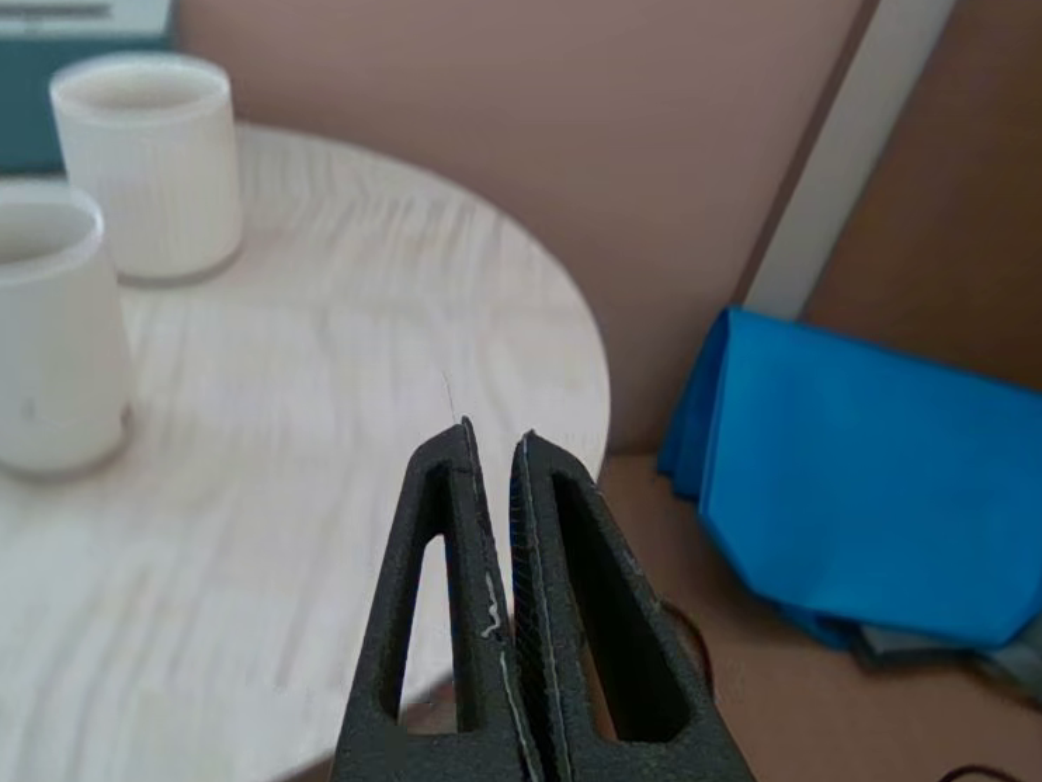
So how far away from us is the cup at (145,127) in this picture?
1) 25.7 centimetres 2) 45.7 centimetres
2
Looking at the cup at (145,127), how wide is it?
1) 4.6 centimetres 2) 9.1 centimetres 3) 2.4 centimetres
2
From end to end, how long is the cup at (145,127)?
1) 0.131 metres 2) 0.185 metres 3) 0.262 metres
1
